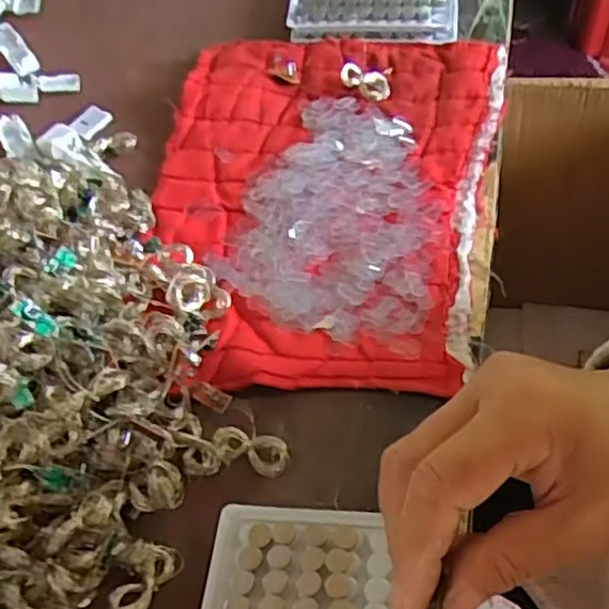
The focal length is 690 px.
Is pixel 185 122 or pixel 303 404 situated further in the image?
pixel 185 122

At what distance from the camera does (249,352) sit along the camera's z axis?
1.321ft

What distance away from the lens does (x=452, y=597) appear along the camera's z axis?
8.48 inches

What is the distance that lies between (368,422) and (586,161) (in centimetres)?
67.8

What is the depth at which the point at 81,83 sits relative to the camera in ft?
1.909

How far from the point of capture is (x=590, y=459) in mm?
213

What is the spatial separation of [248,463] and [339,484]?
1.95 inches

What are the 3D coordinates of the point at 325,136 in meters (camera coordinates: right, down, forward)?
(0.017, -0.115, 0.496)

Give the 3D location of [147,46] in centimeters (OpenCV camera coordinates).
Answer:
(-12.2, -20.7, 61.3)

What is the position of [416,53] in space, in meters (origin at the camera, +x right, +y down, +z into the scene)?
(0.087, -0.189, 0.536)

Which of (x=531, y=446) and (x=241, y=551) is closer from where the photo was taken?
(x=531, y=446)

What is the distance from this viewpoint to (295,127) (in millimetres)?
510

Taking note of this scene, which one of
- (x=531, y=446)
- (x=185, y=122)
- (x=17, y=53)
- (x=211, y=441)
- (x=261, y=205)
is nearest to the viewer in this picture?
(x=531, y=446)

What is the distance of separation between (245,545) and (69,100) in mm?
394

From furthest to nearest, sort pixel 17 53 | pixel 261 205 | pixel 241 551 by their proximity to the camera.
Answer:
pixel 17 53 → pixel 261 205 → pixel 241 551

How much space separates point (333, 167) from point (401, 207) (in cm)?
5.7

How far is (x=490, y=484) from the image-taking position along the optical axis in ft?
0.672

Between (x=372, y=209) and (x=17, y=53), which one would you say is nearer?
(x=372, y=209)

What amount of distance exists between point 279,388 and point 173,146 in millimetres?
212

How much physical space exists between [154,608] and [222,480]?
0.226 feet

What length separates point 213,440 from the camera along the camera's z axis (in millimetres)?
375

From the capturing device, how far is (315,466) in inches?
14.53

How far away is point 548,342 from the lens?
110.7 cm
